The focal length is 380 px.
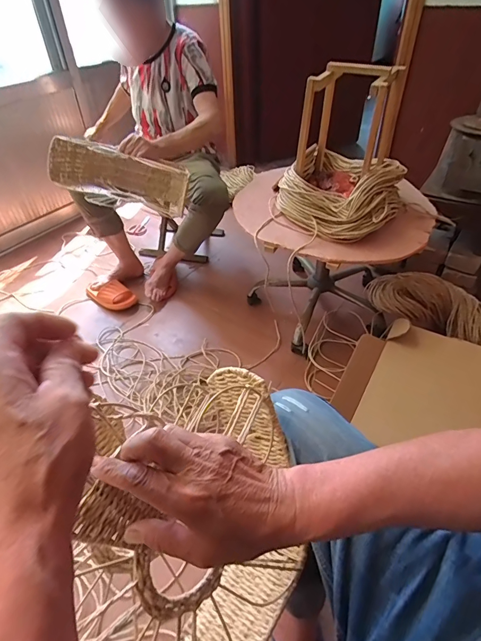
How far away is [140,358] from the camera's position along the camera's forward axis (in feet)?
3.935

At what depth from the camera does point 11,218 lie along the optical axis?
1.632 m

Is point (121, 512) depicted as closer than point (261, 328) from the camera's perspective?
Yes

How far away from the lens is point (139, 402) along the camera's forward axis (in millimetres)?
1086

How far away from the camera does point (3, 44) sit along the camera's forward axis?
137.0cm

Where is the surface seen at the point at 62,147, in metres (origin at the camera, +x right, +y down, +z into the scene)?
(-0.463, -0.449, 0.998)

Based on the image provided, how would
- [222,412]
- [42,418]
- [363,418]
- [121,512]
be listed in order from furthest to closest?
1. [363,418]
2. [222,412]
3. [121,512]
4. [42,418]

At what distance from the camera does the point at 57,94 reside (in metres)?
1.567

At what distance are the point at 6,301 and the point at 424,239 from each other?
1.411m

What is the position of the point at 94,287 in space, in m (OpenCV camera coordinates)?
(-0.544, -0.122, 1.433)

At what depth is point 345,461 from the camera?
0.353 meters

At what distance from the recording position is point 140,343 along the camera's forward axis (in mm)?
1255

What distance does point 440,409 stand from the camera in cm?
91.7

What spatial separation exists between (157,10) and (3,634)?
1.348 metres

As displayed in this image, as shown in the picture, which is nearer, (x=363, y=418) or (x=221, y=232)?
(x=363, y=418)

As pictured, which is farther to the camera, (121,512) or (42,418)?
(121,512)

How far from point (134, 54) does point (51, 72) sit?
1.850 feet

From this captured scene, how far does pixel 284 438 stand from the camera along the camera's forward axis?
0.475 meters

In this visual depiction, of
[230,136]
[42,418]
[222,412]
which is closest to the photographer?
[42,418]

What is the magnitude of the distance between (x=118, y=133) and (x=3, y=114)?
422mm

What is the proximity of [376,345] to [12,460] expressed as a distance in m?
0.910

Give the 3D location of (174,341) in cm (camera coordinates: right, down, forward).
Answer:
(-21.5, 7.1, 125.9)

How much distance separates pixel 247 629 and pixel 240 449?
0.260 metres
